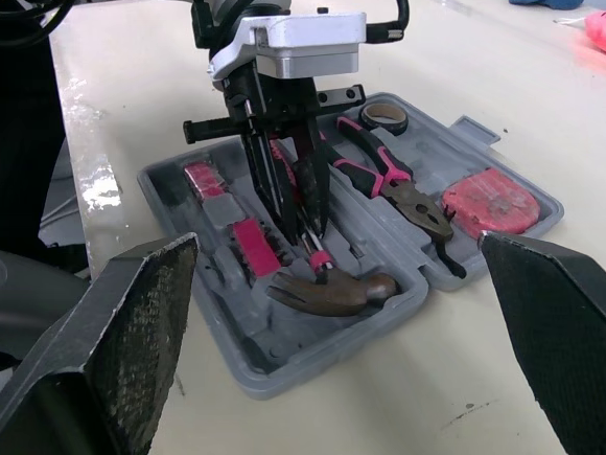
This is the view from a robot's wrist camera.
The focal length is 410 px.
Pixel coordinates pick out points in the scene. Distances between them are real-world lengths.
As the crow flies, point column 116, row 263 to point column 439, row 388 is 7 inches.
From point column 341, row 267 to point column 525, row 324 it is 6 inches.
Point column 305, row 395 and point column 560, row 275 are 6 inches apart.
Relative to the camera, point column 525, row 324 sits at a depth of 3 inches.
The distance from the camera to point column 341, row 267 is 10 inches.
